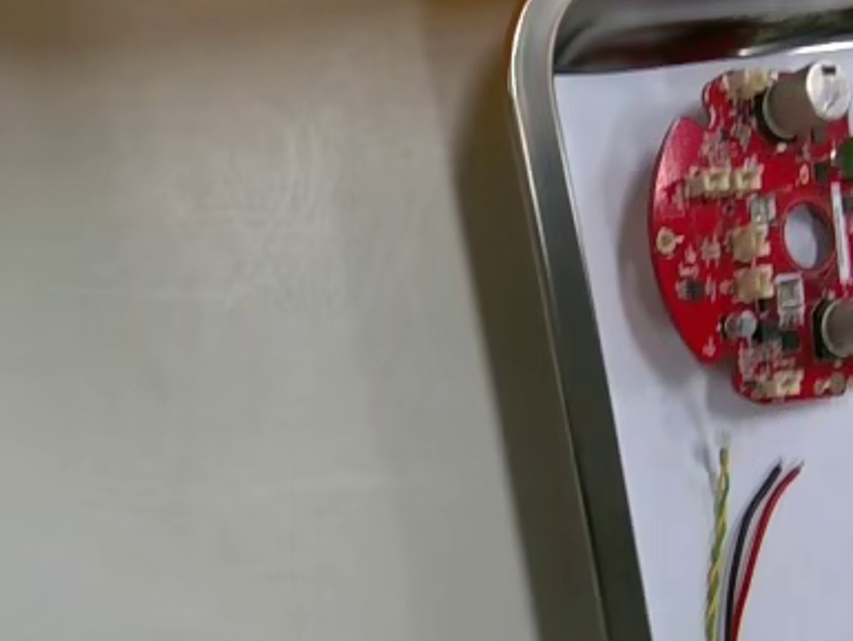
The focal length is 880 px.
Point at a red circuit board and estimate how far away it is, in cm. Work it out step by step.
Location: (718, 211)
Opposite edges: (753, 72), (753, 398)
Size in the image = 398 − 72 = 326 px
Physical size ≈ 8.7 cm
Distance from the camera = focal length × physical size / size in the image = 880 × 8.7 / 326 = 23.5 cm
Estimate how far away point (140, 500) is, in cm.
21.9
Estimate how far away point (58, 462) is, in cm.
21.5
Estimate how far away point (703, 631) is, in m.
0.248
